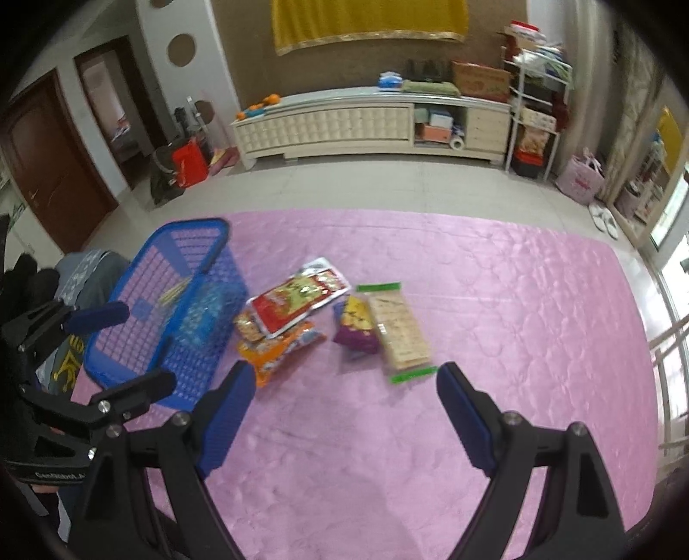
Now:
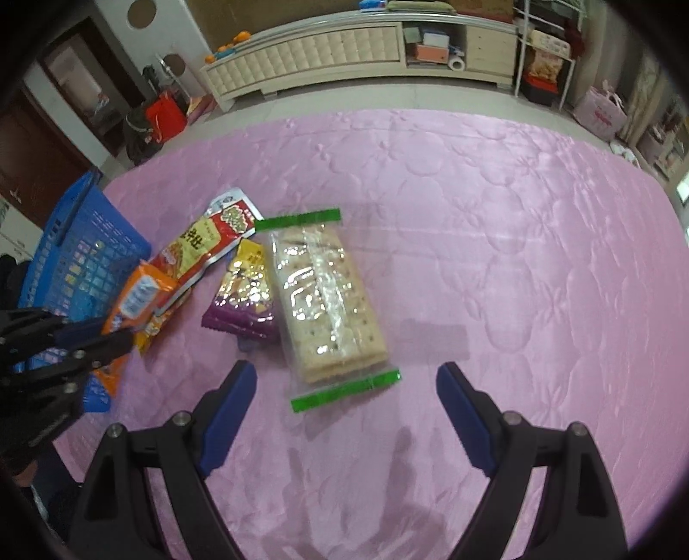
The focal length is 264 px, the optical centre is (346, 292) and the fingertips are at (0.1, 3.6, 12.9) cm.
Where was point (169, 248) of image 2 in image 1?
[274, 293]
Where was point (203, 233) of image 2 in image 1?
[306, 287]
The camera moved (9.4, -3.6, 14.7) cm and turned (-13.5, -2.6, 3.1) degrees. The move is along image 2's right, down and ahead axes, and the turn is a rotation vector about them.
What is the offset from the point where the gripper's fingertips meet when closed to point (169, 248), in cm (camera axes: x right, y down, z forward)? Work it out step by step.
Match in image 1: (274, 293)
Lens distortion: too large to triangulate
Estimated depth ≈ 22.8 cm
Right of the camera ≈ -18.5 cm
Down from the camera ≈ -4.6 cm
From the fingertips = (right, down, depth) − fingertips = (-18.5, -4.6, 22.8) − (0.1, 3.6, 12.9) = (-18.6, -8.2, 9.9) cm
Between the fingers? no
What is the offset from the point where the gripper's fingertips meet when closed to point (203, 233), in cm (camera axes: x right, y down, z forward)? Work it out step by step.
Match in image 1: (306, 287)
Lens distortion: too large to triangulate
Estimated depth ≈ 22.2 cm
Right of the camera ≈ -13.7 cm
Down from the camera ≈ -5.7 cm
From the fingertips = (right, down, depth) − fingertips = (-13.7, -5.7, 22.2) − (0.1, 3.6, 12.9) = (-13.8, -9.3, 9.3) cm
Between the fingers? no
